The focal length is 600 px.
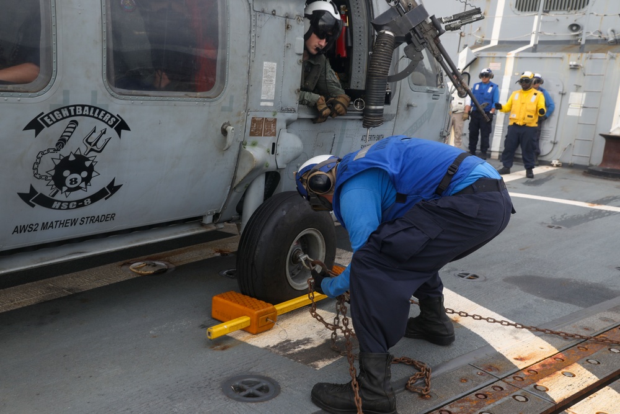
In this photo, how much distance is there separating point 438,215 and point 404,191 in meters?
0.23

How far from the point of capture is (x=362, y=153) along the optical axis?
10.1ft

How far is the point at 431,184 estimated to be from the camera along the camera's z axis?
310cm

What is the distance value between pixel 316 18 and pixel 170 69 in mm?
1227

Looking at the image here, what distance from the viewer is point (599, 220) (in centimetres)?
730

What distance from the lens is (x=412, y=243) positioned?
2928 millimetres

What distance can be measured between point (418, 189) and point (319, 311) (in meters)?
1.50

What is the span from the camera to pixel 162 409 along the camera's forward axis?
9.45 ft

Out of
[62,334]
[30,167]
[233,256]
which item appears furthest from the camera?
[233,256]

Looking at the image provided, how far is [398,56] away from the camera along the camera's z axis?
5.03 meters

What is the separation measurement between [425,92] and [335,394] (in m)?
3.42

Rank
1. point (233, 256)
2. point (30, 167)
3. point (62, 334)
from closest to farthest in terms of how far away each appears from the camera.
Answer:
point (30, 167) < point (62, 334) < point (233, 256)

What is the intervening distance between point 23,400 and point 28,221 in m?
0.89

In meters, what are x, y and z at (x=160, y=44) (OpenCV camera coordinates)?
(-0.84, -0.91, 3.35)

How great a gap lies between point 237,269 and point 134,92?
1333 mm

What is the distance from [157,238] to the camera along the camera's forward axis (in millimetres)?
3791

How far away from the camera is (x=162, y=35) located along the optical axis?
3346 mm

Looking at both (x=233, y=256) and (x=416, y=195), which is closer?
(x=416, y=195)

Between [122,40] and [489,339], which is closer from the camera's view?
[122,40]

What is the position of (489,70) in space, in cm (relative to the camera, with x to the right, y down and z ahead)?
(344, -261, 1141)

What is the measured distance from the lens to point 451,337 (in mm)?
3799

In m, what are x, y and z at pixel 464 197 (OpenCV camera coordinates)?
(0.79, -0.05, 3.04)

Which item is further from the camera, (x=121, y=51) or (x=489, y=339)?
(x=489, y=339)
